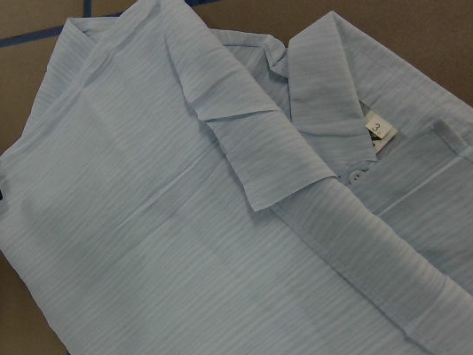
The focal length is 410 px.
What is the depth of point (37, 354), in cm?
41.6
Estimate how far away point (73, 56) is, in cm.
41.2
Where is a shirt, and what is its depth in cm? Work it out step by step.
Location: (219, 284)
Endpoints: (65, 344), (374, 159)
Size in pixels = √((374 − 65)² + (344 − 159)²) = 360 px
Real size ≈ 31.9 cm
Distance = focal length × real size / size in pixels = 410 × 31.9 / 360 = 36.3 cm
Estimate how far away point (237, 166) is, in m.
0.336
